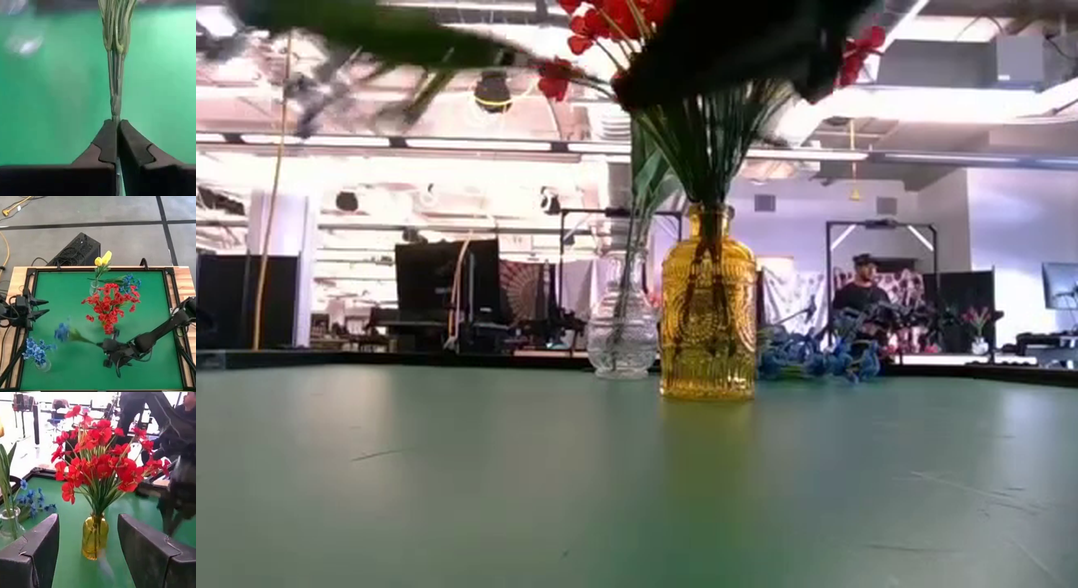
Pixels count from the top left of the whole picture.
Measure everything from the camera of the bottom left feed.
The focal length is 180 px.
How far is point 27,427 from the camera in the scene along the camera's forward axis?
3940 millimetres

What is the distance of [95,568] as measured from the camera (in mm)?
439

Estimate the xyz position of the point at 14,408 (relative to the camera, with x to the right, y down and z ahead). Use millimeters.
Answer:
(-1804, -1778, 3617)

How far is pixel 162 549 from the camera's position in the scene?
0.067 meters

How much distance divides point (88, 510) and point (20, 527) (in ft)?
0.949

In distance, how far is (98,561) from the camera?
1.506 ft

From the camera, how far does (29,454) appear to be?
3417 millimetres

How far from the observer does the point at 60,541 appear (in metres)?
0.500

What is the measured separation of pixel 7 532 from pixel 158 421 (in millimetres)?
473

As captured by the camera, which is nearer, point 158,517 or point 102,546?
point 102,546

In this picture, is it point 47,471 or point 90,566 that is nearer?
point 90,566

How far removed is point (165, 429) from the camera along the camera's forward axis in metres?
0.461

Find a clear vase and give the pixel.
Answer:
(9, 527)

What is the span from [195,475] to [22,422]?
4.259 meters

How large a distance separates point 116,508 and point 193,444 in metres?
0.347

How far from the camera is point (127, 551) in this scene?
9.4 cm

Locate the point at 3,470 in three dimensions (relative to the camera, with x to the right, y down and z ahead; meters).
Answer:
(-0.196, -0.041, 0.342)

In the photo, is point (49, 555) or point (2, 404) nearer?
point (49, 555)
